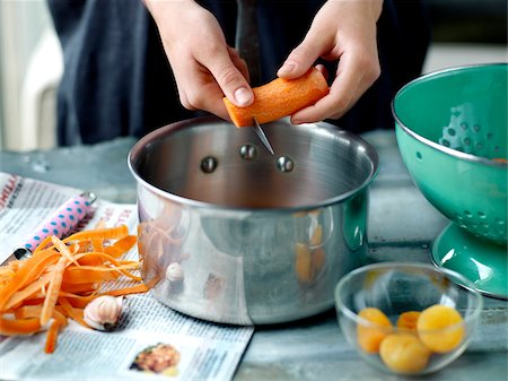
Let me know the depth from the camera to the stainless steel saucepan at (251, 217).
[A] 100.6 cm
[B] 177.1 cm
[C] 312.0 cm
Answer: [A] 100.6 cm
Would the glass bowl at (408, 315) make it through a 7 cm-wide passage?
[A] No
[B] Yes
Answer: [A] No
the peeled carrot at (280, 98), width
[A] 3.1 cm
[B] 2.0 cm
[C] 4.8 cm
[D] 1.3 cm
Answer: [A] 3.1 cm
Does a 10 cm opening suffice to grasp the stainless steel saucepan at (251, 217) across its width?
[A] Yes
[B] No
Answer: [B] No
